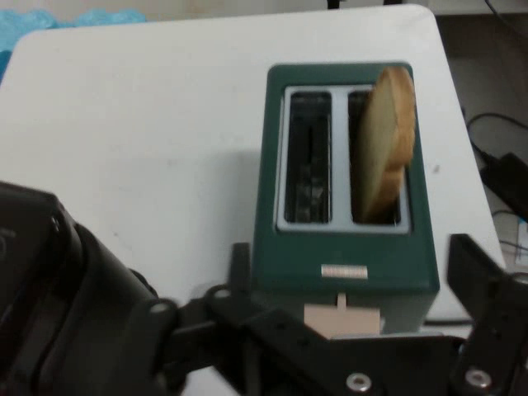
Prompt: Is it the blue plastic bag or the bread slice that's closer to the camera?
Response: bread slice

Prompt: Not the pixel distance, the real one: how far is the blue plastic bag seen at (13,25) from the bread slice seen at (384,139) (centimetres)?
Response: 87.0

